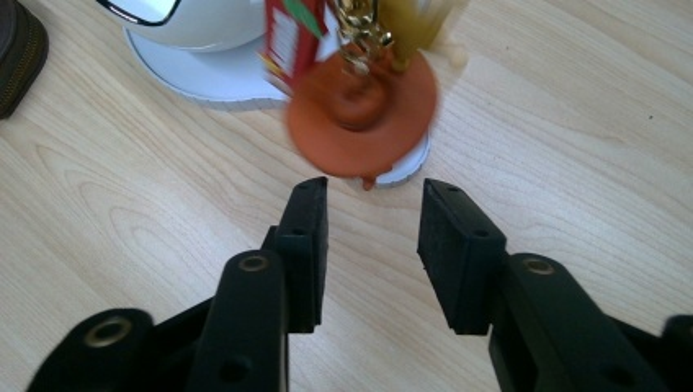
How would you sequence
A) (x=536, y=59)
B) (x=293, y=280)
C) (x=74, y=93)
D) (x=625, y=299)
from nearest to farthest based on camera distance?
(x=293, y=280)
(x=625, y=299)
(x=536, y=59)
(x=74, y=93)

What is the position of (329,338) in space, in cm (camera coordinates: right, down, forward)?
(-1.0, 8.6, 21.2)

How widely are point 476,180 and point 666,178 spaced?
109 millimetres

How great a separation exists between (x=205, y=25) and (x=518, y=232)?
0.206m

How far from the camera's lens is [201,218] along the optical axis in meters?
0.230

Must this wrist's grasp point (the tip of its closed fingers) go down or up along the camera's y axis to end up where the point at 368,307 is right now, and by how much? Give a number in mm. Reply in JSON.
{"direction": "down", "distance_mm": 61}

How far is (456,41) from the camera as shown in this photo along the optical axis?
0.761ft

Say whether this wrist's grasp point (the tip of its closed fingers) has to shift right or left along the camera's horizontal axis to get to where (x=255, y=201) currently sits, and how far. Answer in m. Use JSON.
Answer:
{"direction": "left", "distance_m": 0.067}

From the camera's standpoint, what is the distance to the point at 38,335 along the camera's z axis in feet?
0.751

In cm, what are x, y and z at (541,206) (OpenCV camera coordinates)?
(11.8, 0.7, 21.2)

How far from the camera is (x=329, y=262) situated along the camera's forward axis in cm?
21.9

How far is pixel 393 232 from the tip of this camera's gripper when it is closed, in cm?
10.9

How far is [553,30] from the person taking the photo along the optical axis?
22.7 cm

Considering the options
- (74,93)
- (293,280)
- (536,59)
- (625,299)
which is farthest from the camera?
(74,93)

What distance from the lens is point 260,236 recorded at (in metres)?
0.225

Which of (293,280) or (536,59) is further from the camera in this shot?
(536,59)

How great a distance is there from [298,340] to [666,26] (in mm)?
300

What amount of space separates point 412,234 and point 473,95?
3.81 inches

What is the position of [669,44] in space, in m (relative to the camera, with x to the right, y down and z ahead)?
(0.201, -0.094, 0.219)

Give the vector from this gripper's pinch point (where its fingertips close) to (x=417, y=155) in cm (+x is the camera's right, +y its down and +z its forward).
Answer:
(3.3, -3.0, 9.7)

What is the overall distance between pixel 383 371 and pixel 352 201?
10.2cm

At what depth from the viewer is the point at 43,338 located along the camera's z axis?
228 mm

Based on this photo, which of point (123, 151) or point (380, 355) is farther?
point (123, 151)

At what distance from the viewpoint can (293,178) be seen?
0.229 meters

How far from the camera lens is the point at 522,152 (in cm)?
21.8

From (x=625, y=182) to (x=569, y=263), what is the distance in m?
0.060
